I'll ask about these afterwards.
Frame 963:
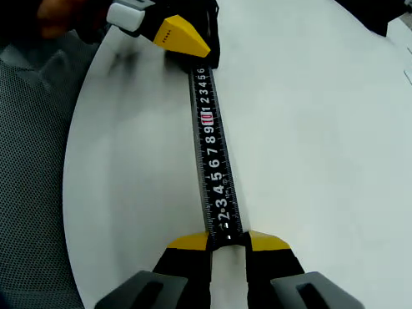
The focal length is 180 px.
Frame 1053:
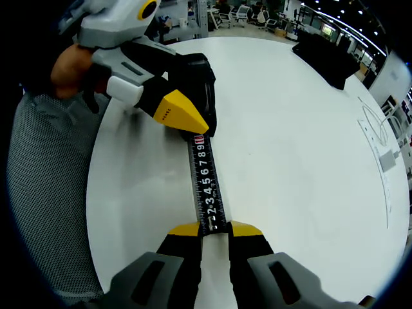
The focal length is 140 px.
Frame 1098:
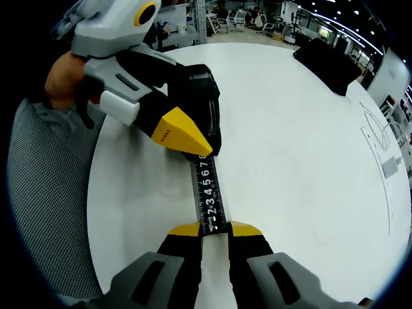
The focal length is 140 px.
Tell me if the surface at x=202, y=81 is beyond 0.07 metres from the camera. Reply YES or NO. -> YES
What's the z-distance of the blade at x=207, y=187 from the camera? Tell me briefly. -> Somewhere near 0.125 metres.
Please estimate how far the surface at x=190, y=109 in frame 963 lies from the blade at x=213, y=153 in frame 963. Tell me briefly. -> About 0.055 metres, straight-line.
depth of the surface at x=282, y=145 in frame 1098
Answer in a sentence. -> I'd say 0.159 metres.
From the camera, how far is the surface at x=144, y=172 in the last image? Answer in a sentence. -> I'd say 0.152 metres.
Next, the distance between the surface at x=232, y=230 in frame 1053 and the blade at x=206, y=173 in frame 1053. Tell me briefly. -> roughly 0.059 metres
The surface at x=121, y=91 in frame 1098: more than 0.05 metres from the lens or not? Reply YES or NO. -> YES
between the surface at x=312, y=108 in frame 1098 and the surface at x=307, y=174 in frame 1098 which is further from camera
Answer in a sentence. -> The surface at x=312, y=108 in frame 1098 lies farther out.
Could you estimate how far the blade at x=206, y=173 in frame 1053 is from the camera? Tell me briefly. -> Somewhere near 0.130 metres.
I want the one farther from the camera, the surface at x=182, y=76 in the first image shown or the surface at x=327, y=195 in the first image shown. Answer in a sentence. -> The surface at x=182, y=76 in the first image shown, it's more distant.
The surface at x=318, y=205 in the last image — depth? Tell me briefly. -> Roughly 0.120 metres.
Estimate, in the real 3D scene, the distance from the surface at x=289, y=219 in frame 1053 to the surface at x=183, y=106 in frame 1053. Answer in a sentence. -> My estimate is 0.153 metres.
